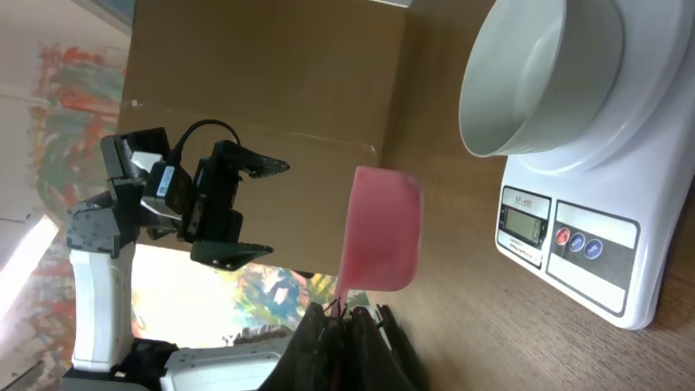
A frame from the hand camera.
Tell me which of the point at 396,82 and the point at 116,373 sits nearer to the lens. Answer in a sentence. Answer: That's the point at 116,373.
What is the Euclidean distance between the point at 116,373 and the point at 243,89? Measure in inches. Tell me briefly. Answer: Roughly 29.1 inches in a straight line.
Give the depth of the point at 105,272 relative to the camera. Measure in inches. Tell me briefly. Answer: About 17.4 inches.
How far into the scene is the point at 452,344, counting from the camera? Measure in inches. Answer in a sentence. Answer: It's roughly 16.6 inches from the lens.
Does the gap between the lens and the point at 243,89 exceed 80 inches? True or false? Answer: False.
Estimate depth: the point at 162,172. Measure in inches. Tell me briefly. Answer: Around 13.3 inches.
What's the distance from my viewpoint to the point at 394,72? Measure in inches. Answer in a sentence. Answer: I'd estimate 39.7 inches.
